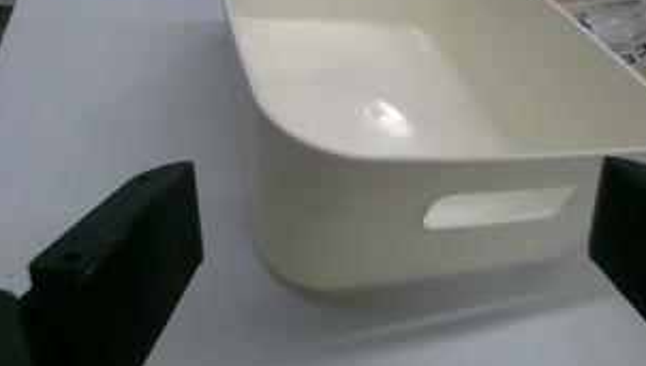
**I'm trying to figure out if the spot at <403, 223> or the bin at pixel <450, 112> is closer to the camera. Which?**
The spot at <403, 223>

**how far between the spot at <371, 290> and the bin at pixel <450, 112>
Report lengths in cm.**
~16.6 cm

**For the spot at <642, 285> and the spot at <371, 290>, whose distance to the camera is larger?**
The spot at <371, 290>

**For this image, determine the depth of the spot at <456, 65>. Report lengths in cm.**
~37.3 cm

**Nearer to camera: the spot at <217, 153>, or the spot at <422, 300>?**
The spot at <422, 300>

**the depth at the spot at <313, 105>? Report lengths in cm.**
~31.6 cm

